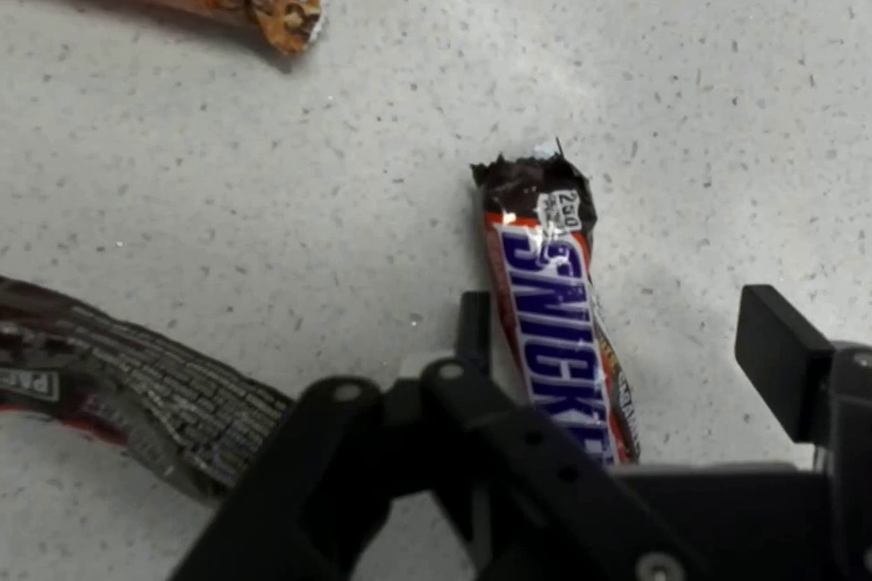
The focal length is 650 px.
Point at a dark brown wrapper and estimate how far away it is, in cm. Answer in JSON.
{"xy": [101, 366], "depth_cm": 14.5}
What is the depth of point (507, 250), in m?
0.16
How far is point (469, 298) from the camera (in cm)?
15.7
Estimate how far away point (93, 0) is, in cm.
17.3
